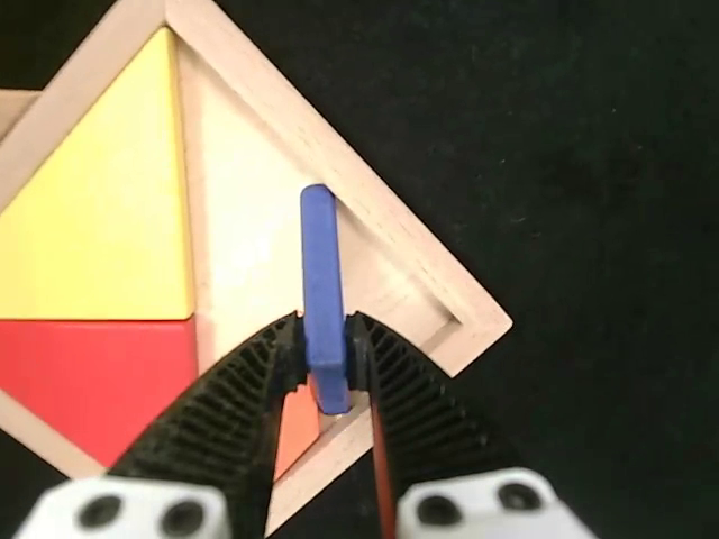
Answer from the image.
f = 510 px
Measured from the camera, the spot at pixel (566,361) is 15.0cm away.
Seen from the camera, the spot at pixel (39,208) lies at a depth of 12.7cm.
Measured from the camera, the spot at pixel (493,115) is 12.8cm away.
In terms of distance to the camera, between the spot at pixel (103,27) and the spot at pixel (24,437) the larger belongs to the spot at pixel (24,437).
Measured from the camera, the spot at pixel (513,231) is 13.8cm away.
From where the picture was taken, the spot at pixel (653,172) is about 13.5cm away.
